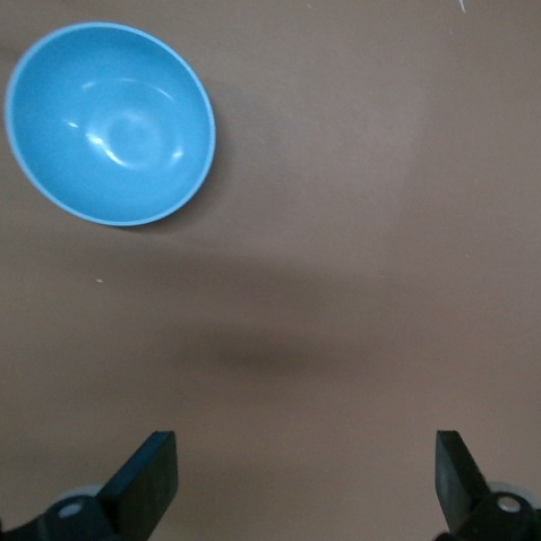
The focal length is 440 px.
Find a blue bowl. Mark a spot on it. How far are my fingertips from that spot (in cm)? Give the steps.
Where the fingertips would meet: at (307, 440), depth ≈ 16.4 cm
Blue bowl: at (112, 121), depth ≈ 33.4 cm
Ahead = object depth − fingertip depth = 33.4 − 16.4 = 17.0 cm
Right of the fingertips ≈ -16.1 cm
Down from the fingertips ≈ -18.0 cm
Total distance = √(ahead² + right² + down²) = √(17.0² + (-16.1)² + (-18.0)²) = 29.5 cm
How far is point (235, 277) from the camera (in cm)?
38.6
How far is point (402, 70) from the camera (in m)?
0.37
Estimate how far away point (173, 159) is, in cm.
34.5
